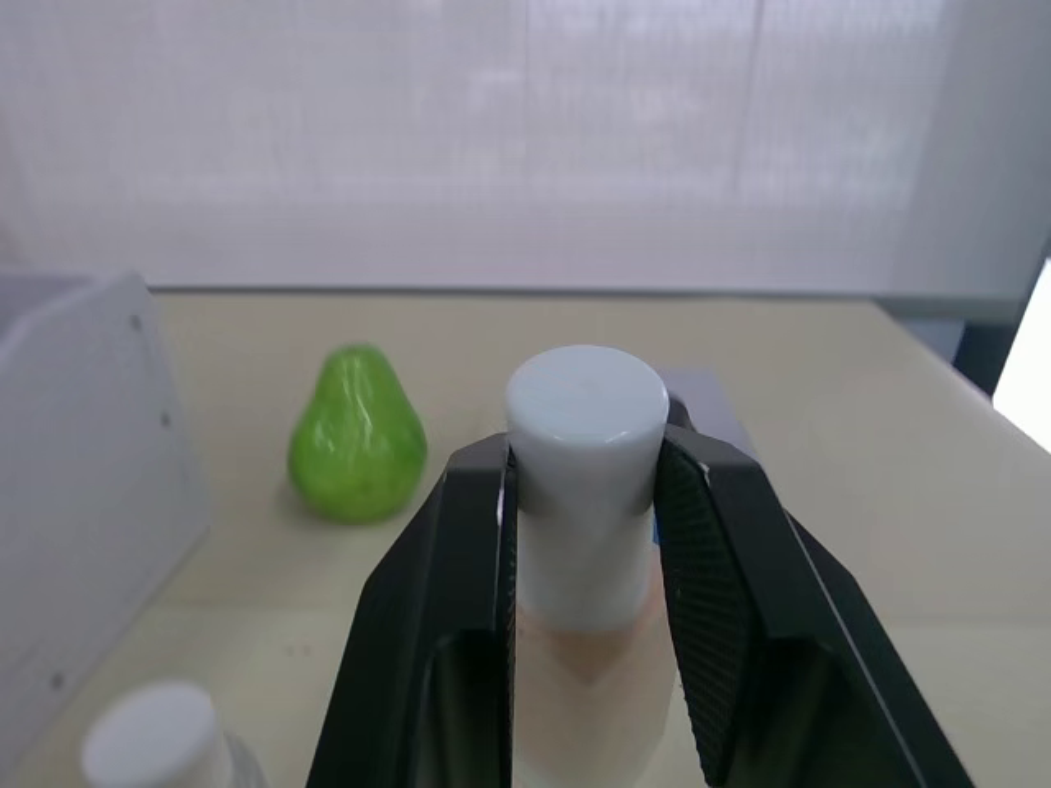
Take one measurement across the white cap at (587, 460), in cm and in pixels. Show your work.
Real size ≈ 4.7 cm
Opposite edges: (587, 345), (587, 632)
Size in the image = 632 − 345 = 287 px
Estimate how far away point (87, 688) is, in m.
0.245
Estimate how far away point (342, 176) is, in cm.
65.8
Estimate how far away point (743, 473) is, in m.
0.076
